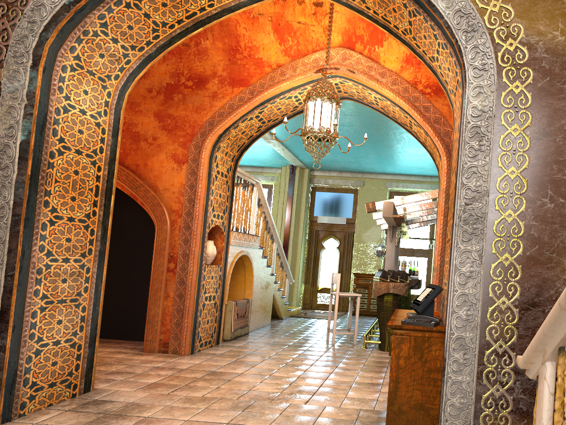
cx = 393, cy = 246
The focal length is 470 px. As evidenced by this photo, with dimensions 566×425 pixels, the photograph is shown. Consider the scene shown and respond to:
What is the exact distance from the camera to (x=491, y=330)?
12.1 ft

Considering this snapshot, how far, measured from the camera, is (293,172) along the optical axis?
567 inches

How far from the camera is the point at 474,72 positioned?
3.70m

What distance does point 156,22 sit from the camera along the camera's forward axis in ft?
15.4

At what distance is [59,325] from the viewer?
4.42m

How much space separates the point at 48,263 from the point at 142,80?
4141mm

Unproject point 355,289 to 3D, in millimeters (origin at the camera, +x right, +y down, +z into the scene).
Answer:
(-1208, 1306, 14186)

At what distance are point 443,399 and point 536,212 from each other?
5.35 ft

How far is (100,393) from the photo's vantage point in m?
4.88

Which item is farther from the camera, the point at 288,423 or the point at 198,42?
the point at 198,42

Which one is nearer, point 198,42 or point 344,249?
point 198,42

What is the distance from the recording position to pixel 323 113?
5.98m

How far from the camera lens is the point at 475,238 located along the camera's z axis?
3.64m

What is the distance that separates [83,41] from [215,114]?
291cm

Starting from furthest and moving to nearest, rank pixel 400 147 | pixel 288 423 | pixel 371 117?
1. pixel 400 147
2. pixel 371 117
3. pixel 288 423

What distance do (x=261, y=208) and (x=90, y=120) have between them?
5426 millimetres

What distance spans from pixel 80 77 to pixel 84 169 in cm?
85

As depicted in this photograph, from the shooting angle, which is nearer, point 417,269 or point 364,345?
point 364,345

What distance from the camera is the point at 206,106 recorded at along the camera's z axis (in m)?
7.20

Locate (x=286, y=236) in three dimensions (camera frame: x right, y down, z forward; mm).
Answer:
(-3365, -312, 14318)

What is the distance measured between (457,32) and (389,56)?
11.4 feet

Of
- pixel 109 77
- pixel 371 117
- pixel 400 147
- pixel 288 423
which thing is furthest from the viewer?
pixel 400 147

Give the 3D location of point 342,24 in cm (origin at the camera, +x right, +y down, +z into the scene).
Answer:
(-84, -320, 680)
